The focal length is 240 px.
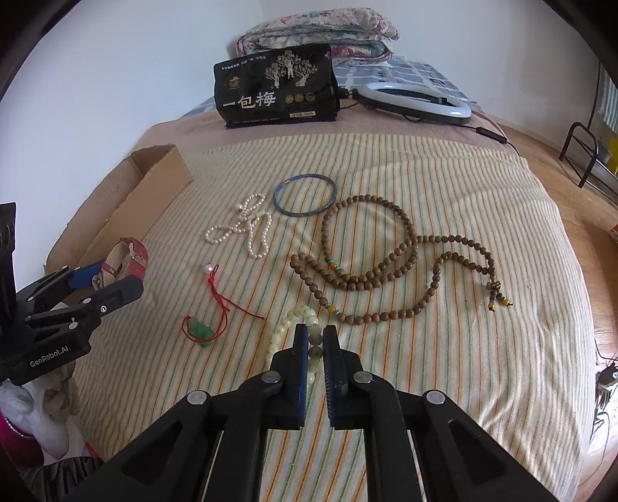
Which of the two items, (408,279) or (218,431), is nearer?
(218,431)

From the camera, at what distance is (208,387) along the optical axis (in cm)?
15.4

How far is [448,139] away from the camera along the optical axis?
0.302 meters

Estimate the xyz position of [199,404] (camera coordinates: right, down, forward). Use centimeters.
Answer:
(-3.3, 4.0, 5.6)

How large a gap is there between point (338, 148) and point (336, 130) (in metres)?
0.076

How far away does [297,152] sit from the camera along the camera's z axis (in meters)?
0.302

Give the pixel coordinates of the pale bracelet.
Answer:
(297, 320)

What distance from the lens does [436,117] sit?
0.319m

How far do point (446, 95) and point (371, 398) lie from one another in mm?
642

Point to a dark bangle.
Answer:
[305, 196]

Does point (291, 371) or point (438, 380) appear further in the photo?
point (438, 380)

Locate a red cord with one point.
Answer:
(214, 289)

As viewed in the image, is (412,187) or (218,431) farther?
(412,187)

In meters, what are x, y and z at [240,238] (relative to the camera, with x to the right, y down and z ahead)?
(-0.069, -0.030, 0.228)

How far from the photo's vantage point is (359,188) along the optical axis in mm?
243

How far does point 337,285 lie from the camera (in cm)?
18.6

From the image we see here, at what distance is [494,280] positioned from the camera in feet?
0.516

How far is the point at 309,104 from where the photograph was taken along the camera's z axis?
34.4cm

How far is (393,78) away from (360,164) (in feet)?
2.231

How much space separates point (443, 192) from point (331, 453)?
27.0 cm
